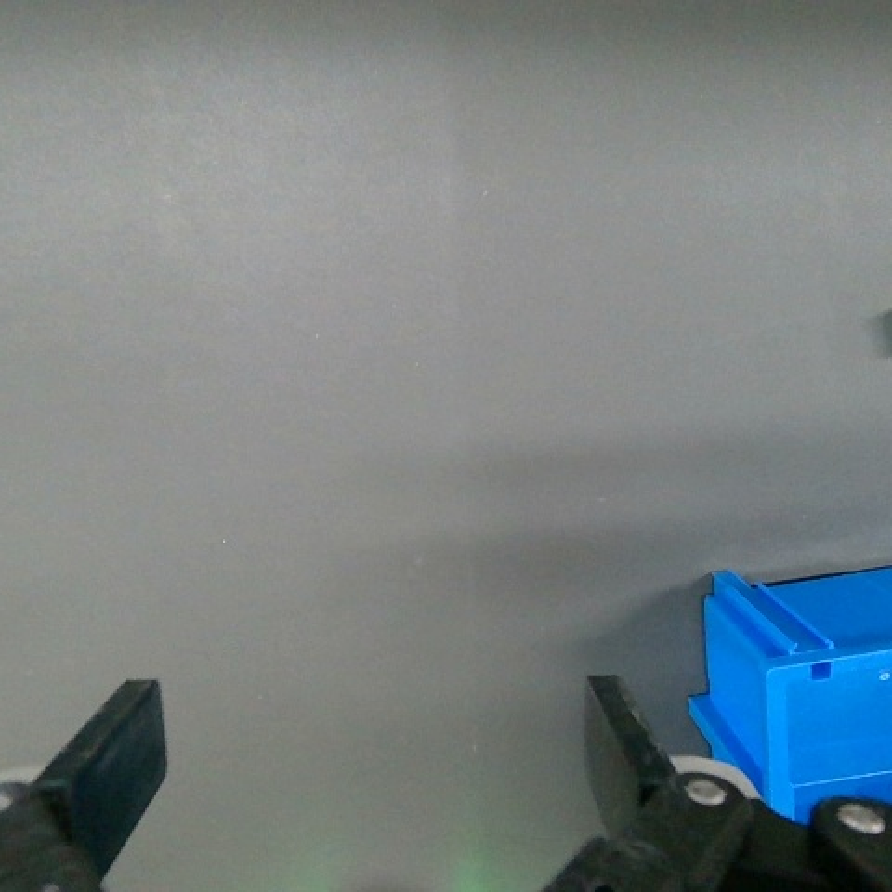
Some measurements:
What depth would a depth sensor at the camera report for the blue bin at (798, 664)? 46.2 centimetres.
How big is the sideways gap from the hand to the blue bin at (798, 664), and which way? My estimate is 25.3 centimetres right.
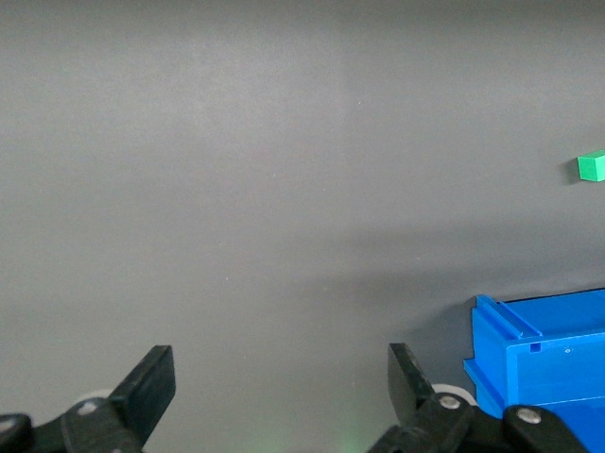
What depth would a depth sensor at the camera report for the blue bin at (539, 346)? 45.4 centimetres.
How big is the sideways gap from the hand to the blue bin at (539, 346), and which way? My estimate is 30.3 centimetres right.
